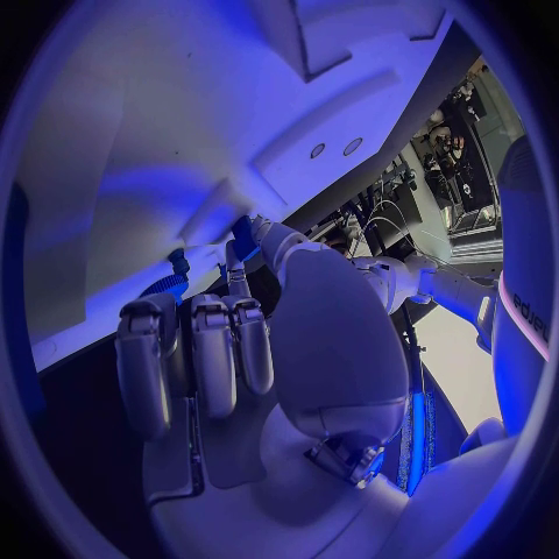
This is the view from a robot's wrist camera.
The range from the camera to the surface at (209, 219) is 9.6 cm.
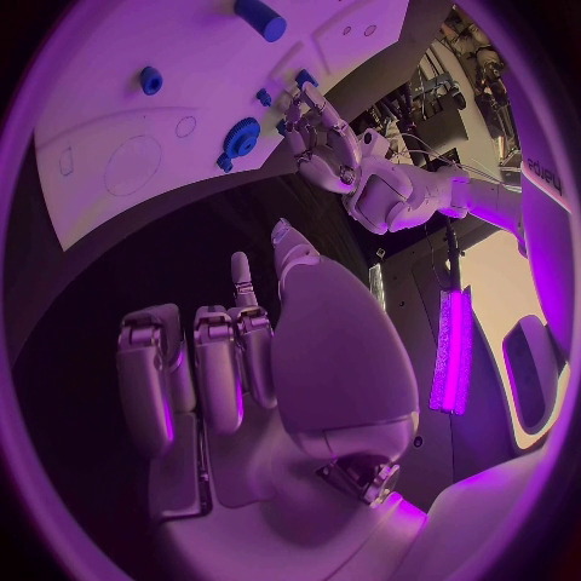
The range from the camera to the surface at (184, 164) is 16.4 cm.
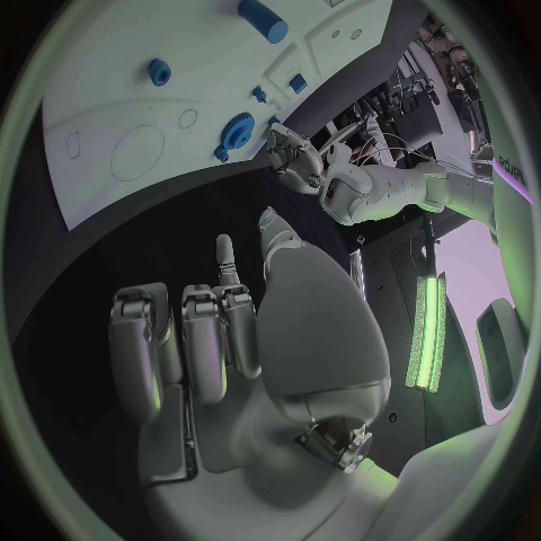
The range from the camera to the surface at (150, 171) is 14.4 cm.
